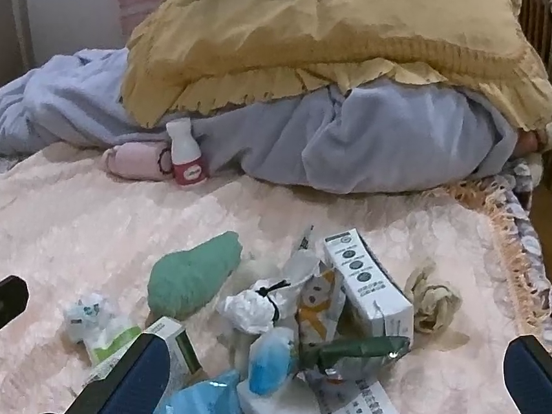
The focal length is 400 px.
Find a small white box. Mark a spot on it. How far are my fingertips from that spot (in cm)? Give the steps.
Where the fingertips would meet: at (333, 335), depth ≈ 12.9 cm
Small white box: at (379, 302), depth ≈ 29.1 cm
Forward = object depth - fingertip depth = 29.1 - 12.9 = 16.2 cm
Right of the fingertips ≈ 3.5 cm
Down from the fingertips ≈ 2.0 cm
Distance = √(forward² + right² + down²) = √(16.2² + 3.5² + 2.0²) = 16.7 cm
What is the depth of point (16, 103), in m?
0.846
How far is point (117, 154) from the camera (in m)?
0.626
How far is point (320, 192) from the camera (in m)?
0.541
